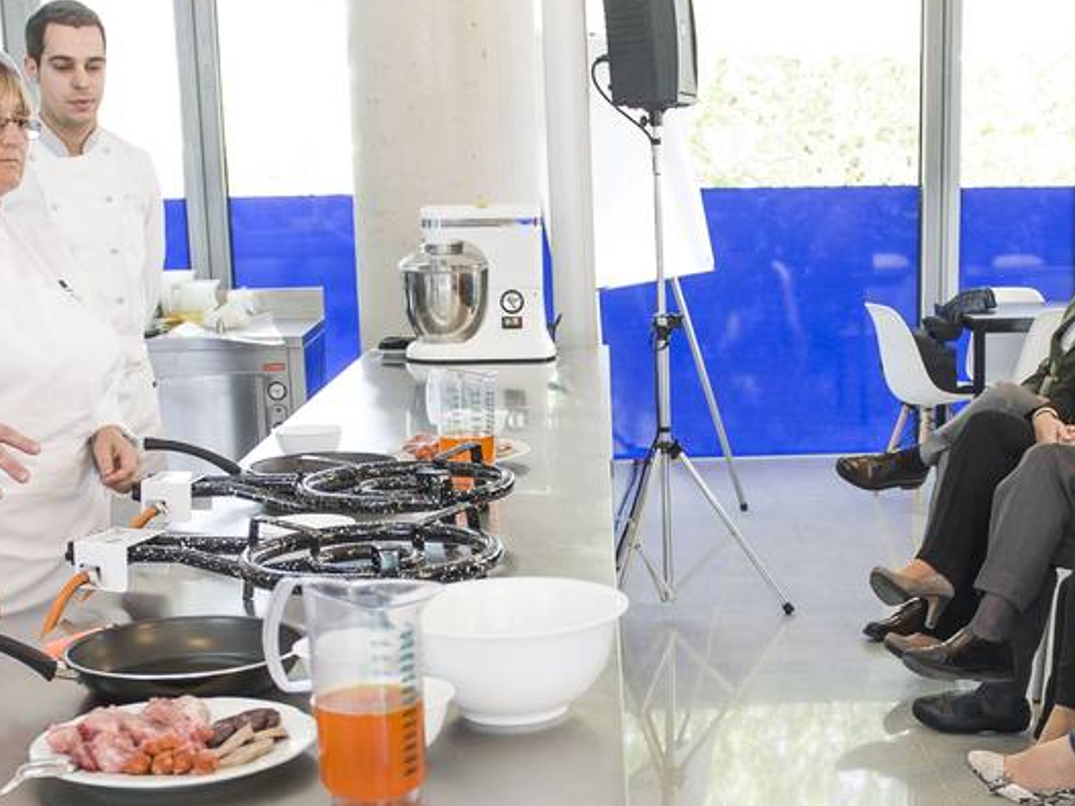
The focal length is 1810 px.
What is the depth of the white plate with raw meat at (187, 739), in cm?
150.6
